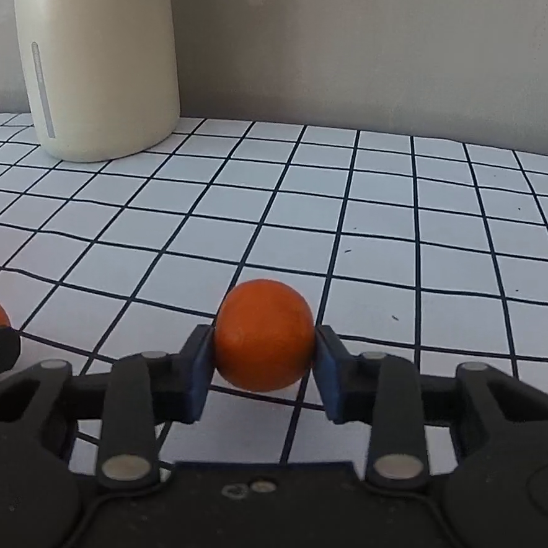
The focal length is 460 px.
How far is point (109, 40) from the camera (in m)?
0.312
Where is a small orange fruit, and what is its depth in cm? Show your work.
Location: (263, 335)
Edges: (264, 279), (264, 391)
Size in the image = 391 − 279 = 112 px
Physical size ≈ 3.4 cm
Distance = focal length × physical size ÷ size in the image = 460 × 3.4 ÷ 112 = 14.0 cm
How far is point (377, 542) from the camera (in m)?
0.043
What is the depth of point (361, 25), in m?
0.379
